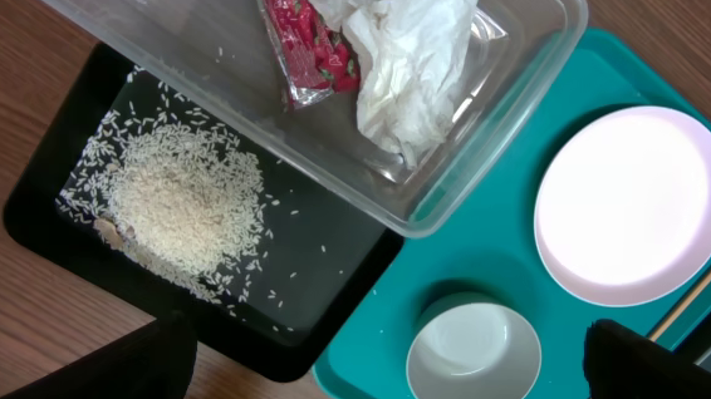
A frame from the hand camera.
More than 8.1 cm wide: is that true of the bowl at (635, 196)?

Yes.

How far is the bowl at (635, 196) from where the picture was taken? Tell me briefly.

Depth: 38.2 cm.

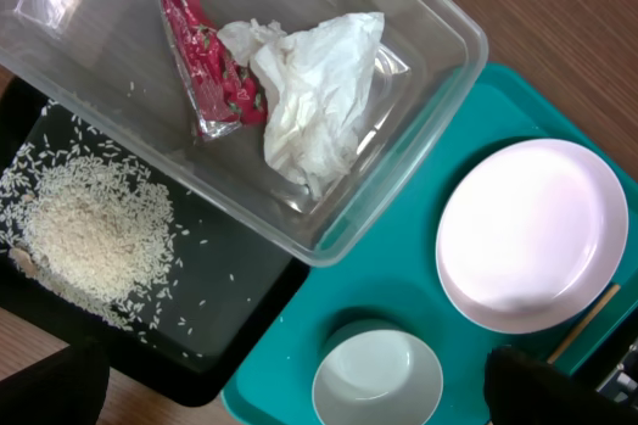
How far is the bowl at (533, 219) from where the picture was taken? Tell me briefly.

Depth: 38.1 cm.

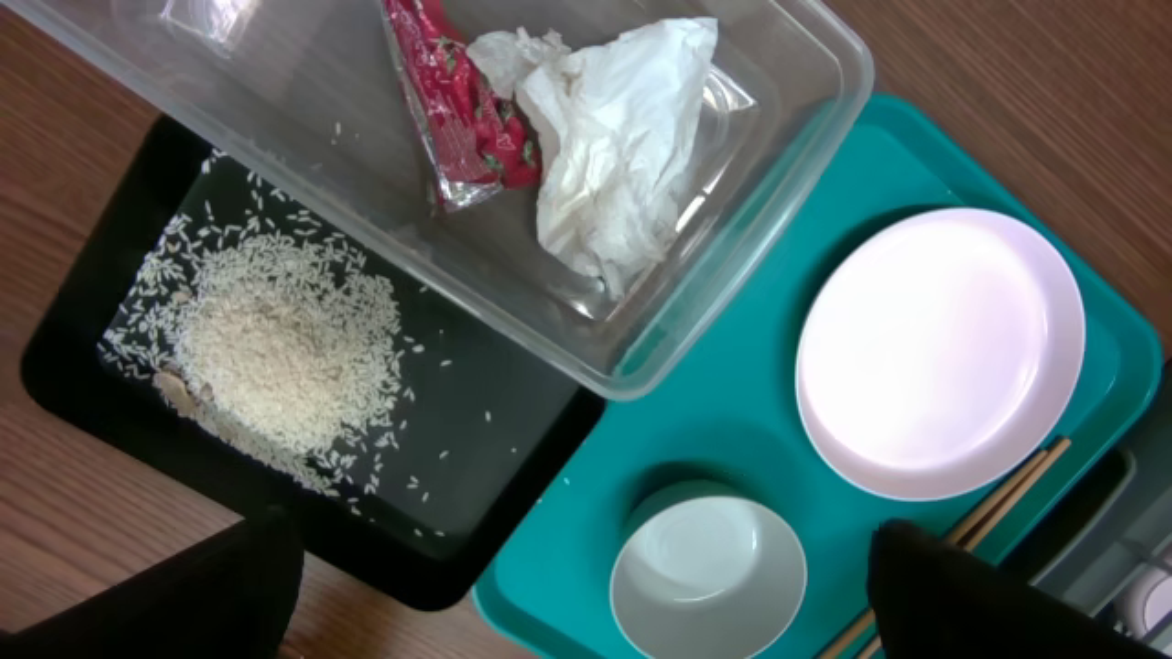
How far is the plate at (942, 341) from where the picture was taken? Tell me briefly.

Depth: 38.3 cm.

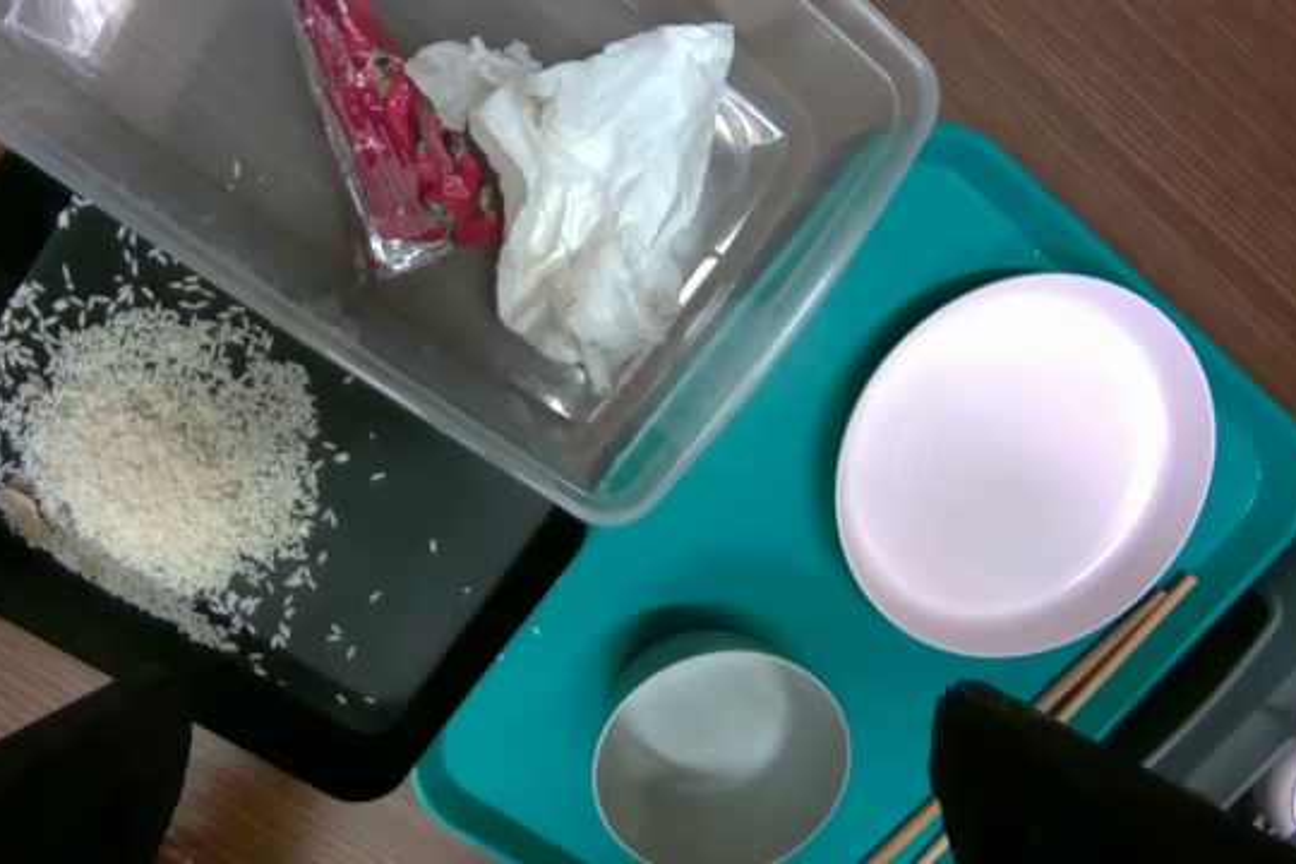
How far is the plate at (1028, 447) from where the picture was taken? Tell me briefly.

Depth: 38.3 cm.

